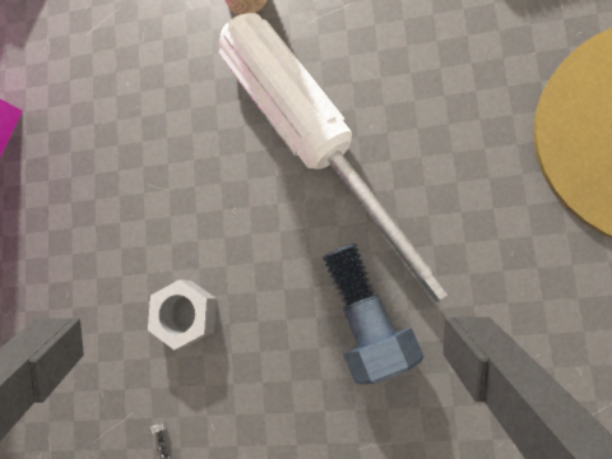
The camera sees the bolt at pixel (370,323) at a depth of 186 mm.
In camera coordinates, the nut at pixel (165,314) has a depth of 212 mm.
Checking the point at (134,134) against the screwdriver at pixel (307,123), the one with less depth is the screwdriver at pixel (307,123).
The distance from the camera to the point at (161,216) is 227 mm.
Seen from the camera, the point at (251,356) lies at a depth of 211 mm.
The point at (249,232) sits 219 mm from the camera.
In camera coordinates, the point at (138,437) has a depth of 213 mm.
